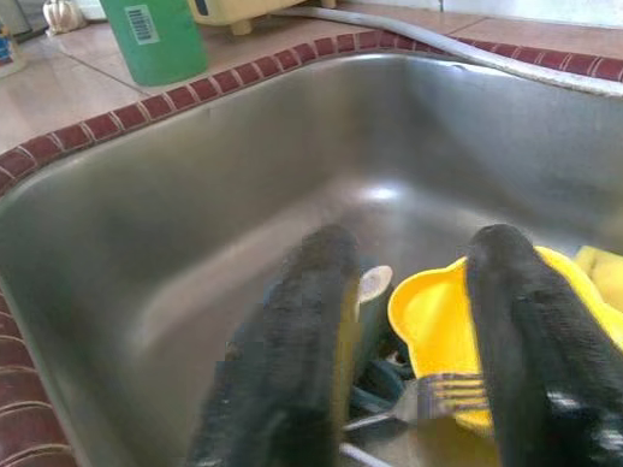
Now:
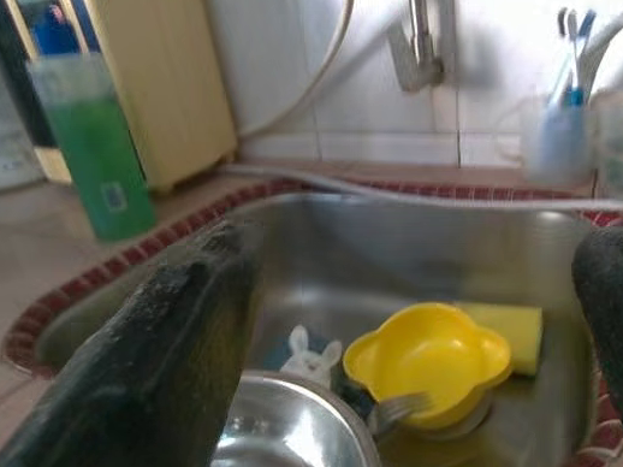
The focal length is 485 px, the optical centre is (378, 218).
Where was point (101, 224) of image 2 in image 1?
[133, 61]
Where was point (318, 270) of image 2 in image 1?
[408, 162]
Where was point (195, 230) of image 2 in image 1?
[248, 85]
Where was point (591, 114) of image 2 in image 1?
out of view
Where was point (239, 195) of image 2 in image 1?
[316, 46]
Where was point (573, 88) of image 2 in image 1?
out of view
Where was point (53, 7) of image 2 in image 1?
out of view
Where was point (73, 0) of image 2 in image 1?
out of view
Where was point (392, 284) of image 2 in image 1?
[501, 201]
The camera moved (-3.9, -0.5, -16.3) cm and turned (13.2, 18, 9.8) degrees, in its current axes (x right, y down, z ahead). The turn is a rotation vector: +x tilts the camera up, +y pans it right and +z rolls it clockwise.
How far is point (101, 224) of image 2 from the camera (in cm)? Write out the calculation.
In image 1: (133, 61)
Lens distortion: small
Corrected for the turn = (133, 61) rotated by (-13.2, -18, -9.8) degrees = (-106, 221)
Parallax in x = -106 - 101 = -207 px
Pixels from centre = -106 - 378 = -484 px
Depth = (focal length · move right - pixels from centre · move ahead) / parallax = (485 · (-3.9) - (-484) · (-16.3)) / (-207) = (-1891.5 - 7889.2) / (-207) = -9780.7 / (-207) = 47.2 cm
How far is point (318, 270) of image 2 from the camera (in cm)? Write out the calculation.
In image 1: (408, 162)
Lens distortion: small
Corrected for the turn = (408, 162) rotated by (-13.2, -18, -9.8) degrees = (252, 284)
Parallax in x = 252 - 318 = -66 px
Pixels from centre = 252 - 378 = -126 px
Depth = (focal length · move right - pixels from centre · move ahead) / parallax = (485 · (-3.9) - (-126) · (-16.3)) / (-66) = (-1891.5 - 2053.8) / (-66) = -3945.3 / (-66) = 59.8 cm
